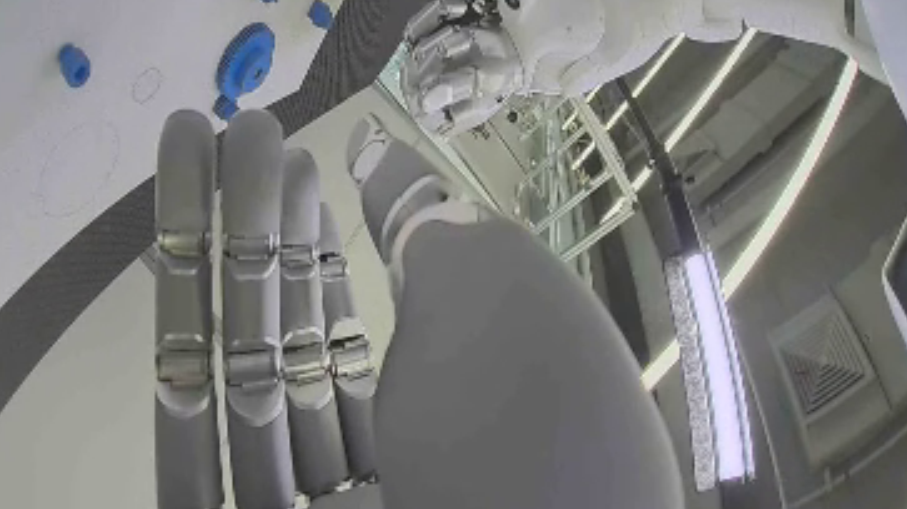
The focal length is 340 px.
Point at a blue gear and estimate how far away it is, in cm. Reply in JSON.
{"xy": [246, 58], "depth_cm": 24.4}
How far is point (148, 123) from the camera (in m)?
0.200
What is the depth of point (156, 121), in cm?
20.6
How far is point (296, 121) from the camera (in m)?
0.526
